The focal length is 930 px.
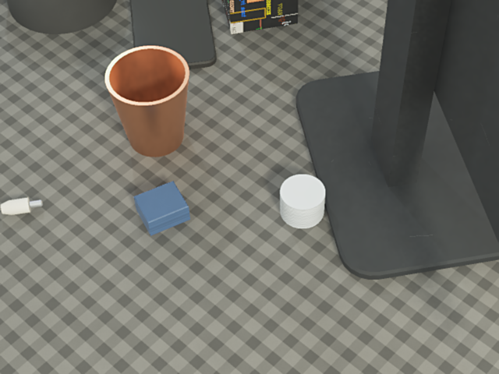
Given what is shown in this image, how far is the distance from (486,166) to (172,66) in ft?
0.994

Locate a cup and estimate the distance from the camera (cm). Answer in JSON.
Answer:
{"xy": [150, 84], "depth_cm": 82.0}

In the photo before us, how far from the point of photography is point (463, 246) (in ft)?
2.428

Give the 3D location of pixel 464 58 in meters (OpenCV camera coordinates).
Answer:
(0.144, -0.086, 0.624)

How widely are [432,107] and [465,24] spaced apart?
0.745 feet

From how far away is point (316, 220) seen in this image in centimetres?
76.4

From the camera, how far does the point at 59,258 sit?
754mm

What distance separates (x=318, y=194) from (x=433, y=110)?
15.3cm

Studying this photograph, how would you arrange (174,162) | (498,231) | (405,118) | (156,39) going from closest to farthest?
(498,231) < (405,118) < (174,162) < (156,39)

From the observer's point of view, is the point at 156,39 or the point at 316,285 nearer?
the point at 316,285

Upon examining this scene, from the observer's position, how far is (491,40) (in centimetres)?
57.1

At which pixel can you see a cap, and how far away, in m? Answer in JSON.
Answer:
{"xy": [302, 201], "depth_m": 0.751}

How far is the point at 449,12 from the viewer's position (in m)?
0.640

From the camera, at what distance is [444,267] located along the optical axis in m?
0.735

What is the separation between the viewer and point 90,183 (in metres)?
0.802

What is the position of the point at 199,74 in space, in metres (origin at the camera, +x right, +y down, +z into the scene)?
(-0.047, -0.107, 0.882)

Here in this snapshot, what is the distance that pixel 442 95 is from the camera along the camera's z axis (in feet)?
2.239

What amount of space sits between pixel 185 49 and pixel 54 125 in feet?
0.479
